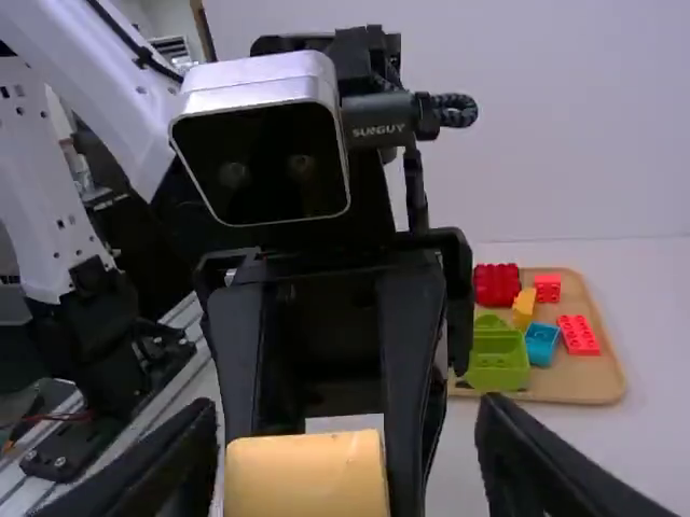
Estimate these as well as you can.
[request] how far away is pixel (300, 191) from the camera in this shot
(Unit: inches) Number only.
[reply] 4.5
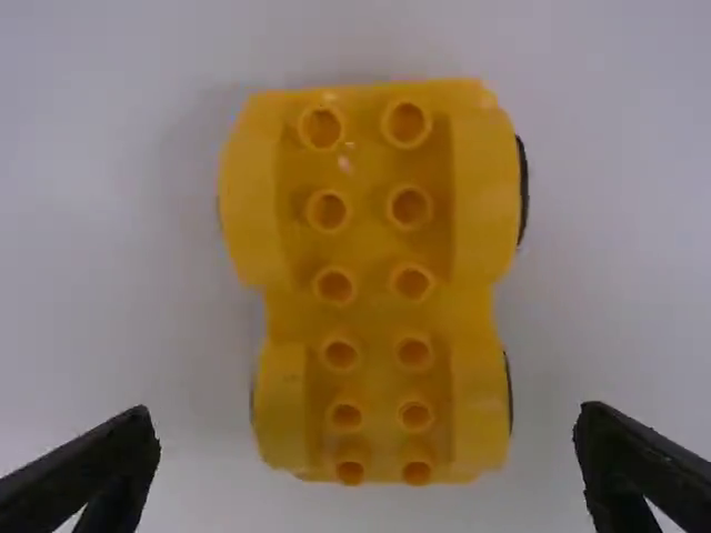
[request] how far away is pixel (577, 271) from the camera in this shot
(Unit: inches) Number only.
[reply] 4.4
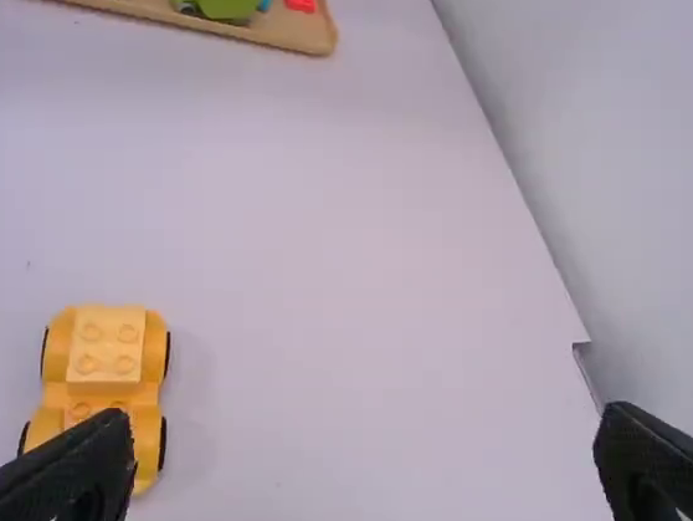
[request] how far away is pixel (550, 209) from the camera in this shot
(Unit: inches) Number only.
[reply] 20.6
